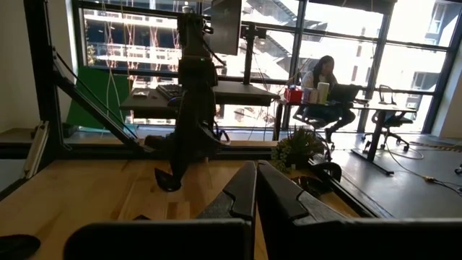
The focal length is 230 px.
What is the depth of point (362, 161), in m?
3.279
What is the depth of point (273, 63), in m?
3.522
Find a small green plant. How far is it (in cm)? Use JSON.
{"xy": [297, 148], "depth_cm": 68.2}
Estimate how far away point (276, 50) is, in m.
3.484
